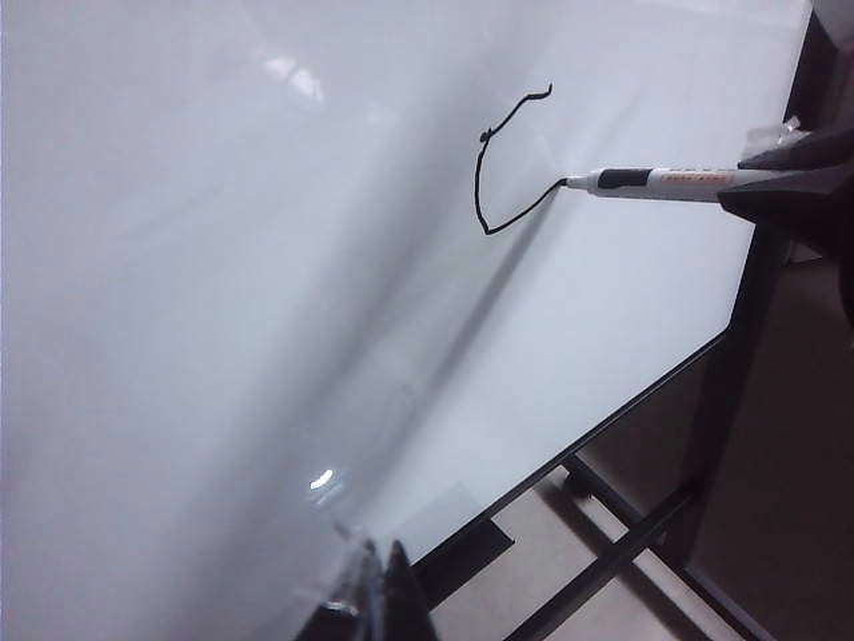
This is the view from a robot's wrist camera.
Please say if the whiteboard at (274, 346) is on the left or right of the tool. Left
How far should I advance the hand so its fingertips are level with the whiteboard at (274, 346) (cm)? 17.8 centimeters
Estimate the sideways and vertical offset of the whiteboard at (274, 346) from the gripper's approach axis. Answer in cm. Left: 7.0 centimeters, then down: 6.9 centimeters
